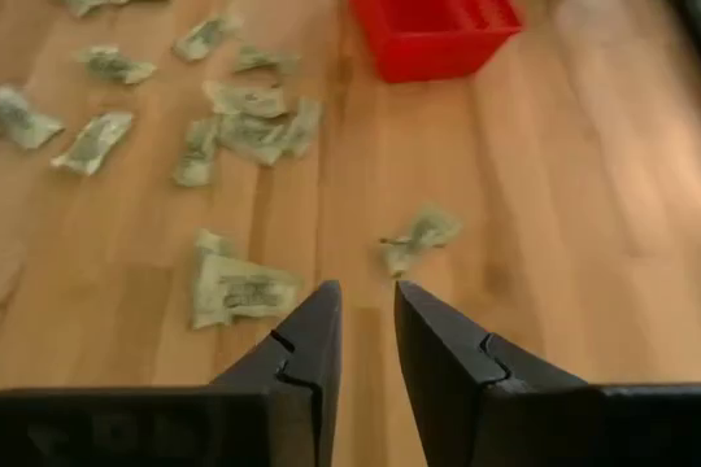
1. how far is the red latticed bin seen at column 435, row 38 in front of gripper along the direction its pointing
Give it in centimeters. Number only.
23.5
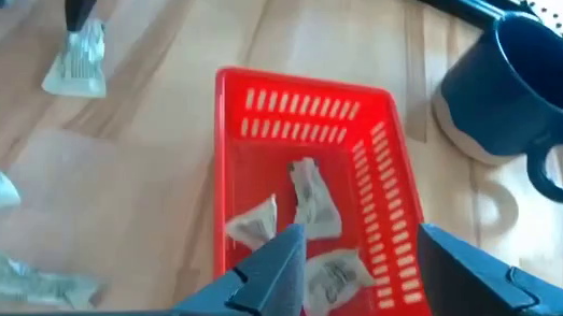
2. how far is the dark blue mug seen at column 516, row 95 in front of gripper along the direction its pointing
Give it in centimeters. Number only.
16.5
